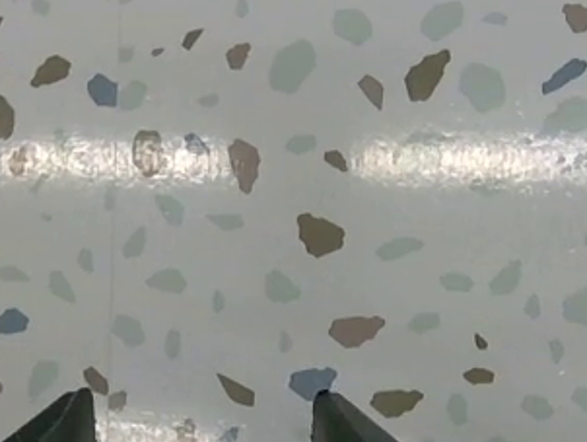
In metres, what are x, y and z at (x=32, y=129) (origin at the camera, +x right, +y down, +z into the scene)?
(-0.111, -0.039, 0.322)

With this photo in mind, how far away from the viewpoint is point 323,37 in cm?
30.0

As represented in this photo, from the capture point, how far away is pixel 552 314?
0.28 m

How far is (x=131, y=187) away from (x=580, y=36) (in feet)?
0.57

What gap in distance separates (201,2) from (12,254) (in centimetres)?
13.0

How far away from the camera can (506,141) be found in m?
0.28

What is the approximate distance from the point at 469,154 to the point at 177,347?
0.13m

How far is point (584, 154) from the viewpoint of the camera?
0.28 m

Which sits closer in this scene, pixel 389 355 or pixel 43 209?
pixel 389 355

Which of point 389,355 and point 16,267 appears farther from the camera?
point 16,267

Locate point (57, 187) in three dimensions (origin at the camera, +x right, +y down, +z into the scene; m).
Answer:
(-0.100, -0.014, 0.319)

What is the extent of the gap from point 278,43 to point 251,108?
1.02 inches

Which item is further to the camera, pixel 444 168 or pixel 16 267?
pixel 16 267

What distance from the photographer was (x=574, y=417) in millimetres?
275

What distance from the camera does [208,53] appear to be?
0.31 meters

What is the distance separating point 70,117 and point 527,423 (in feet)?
0.71

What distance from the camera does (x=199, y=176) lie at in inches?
12.07

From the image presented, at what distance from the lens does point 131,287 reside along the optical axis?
1.018 ft

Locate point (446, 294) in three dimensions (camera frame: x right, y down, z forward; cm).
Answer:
(5.5, 2.8, 28.6)

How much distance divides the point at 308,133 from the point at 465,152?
5.8cm

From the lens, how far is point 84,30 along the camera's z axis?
319 mm
